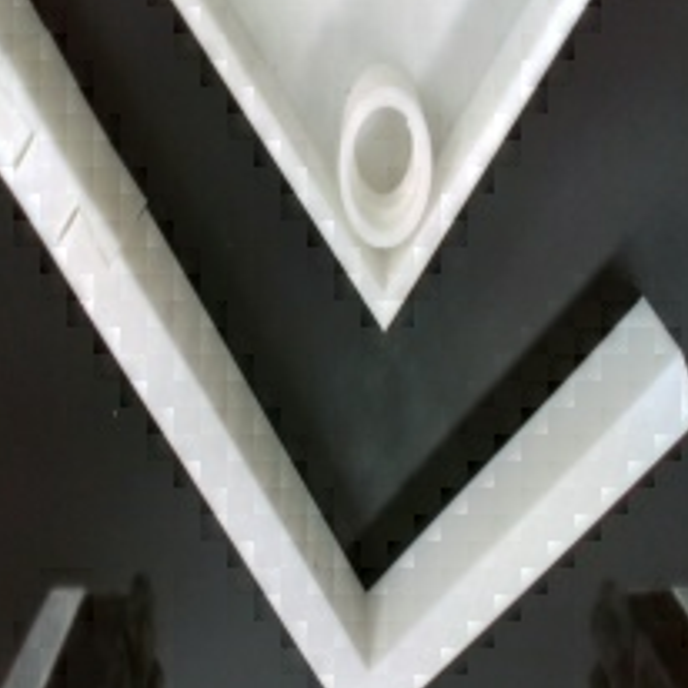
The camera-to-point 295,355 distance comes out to 0.232 meters.
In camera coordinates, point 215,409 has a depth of 0.211 meters.
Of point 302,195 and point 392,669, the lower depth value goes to point 302,195.
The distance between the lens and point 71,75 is 0.201 meters.
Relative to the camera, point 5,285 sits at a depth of 0.223 meters.
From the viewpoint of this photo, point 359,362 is 0.233 meters away.
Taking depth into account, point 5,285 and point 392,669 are 0.195 meters apart.
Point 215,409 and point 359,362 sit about 0.063 meters from each other.
